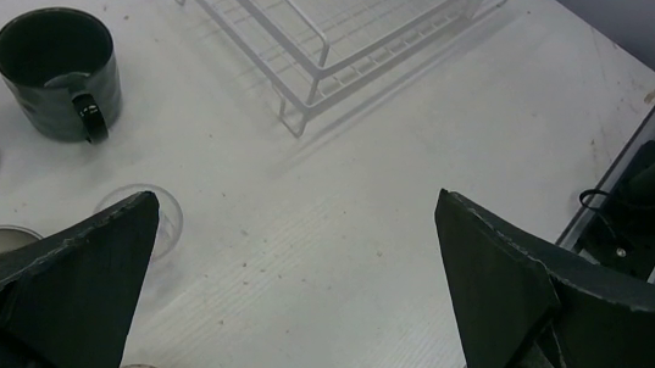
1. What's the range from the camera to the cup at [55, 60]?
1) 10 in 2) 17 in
2) 17 in
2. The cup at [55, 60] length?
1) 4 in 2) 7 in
1) 4 in
